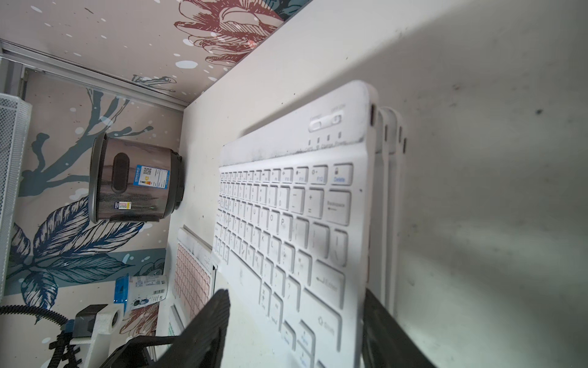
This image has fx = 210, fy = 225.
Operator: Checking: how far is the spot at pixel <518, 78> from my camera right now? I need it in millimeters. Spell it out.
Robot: ninety-two millimetres
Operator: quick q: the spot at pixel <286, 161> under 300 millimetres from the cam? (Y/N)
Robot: Y
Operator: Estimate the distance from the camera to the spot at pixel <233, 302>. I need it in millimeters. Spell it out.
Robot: two hundred seventy-six millimetres
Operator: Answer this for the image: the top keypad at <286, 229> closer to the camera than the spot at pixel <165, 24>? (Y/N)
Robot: Y
